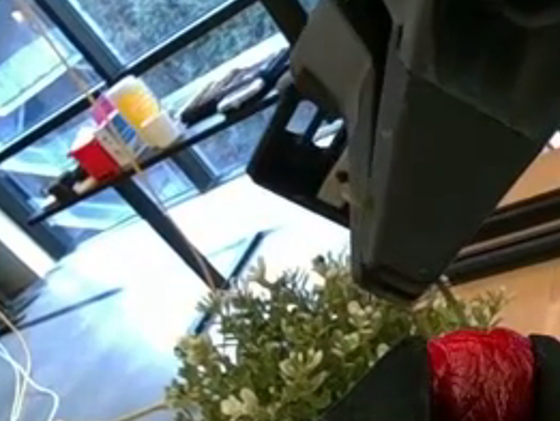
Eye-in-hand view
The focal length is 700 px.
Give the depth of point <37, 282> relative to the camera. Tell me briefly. It's roughly 17.1 ft from the lens.
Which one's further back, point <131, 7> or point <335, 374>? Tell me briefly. The more distant is point <131, 7>.
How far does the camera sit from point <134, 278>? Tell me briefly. Roughly 13.5 ft from the viewpoint.
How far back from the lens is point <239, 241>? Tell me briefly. The camera is 11.4 ft from point <239, 241>.
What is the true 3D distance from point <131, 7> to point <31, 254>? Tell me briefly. Roughly 6.7 ft in a straight line.
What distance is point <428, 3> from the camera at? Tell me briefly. Depth: 0.4 ft.
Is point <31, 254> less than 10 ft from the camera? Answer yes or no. No.
